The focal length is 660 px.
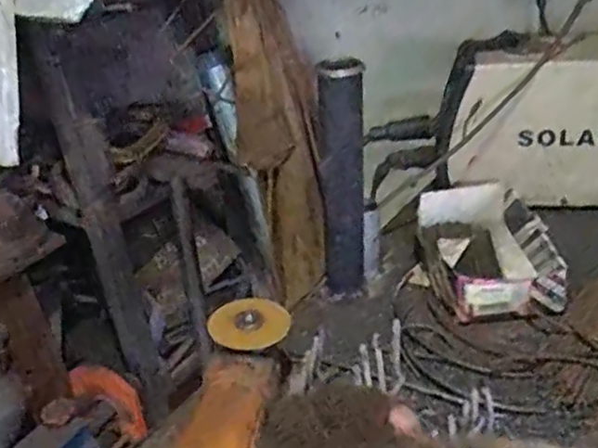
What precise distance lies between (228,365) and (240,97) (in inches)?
28.17

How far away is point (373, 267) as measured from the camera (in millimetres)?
882

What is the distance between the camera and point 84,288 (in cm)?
168.5

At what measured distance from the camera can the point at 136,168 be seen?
1.399m

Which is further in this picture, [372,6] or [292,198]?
[292,198]

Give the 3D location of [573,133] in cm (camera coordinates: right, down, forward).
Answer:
(37.5, -12.4, 90.6)

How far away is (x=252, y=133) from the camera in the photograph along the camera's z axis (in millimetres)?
1270

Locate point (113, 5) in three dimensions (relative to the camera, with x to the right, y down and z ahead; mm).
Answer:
(-311, -368, 1117)

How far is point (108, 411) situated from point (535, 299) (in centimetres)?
97.9

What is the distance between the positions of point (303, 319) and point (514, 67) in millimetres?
447

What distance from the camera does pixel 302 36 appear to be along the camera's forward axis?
139.2cm

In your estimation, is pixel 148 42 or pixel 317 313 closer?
pixel 317 313

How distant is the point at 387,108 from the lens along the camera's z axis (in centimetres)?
132.3

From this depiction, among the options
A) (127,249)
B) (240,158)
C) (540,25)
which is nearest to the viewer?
(540,25)

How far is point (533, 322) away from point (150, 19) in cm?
92.0

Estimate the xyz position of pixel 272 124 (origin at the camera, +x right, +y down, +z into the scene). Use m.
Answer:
(-0.050, -0.188, 1.260)

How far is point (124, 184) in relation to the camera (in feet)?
4.578

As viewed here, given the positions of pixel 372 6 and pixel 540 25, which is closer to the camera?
pixel 540 25

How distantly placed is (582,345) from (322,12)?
884mm

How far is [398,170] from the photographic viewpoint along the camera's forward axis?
1082 millimetres

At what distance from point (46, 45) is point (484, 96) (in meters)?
0.759

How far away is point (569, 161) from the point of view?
0.926 m

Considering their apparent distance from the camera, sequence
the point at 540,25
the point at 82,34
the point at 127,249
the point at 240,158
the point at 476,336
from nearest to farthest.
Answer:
the point at 476,336
the point at 540,25
the point at 82,34
the point at 240,158
the point at 127,249
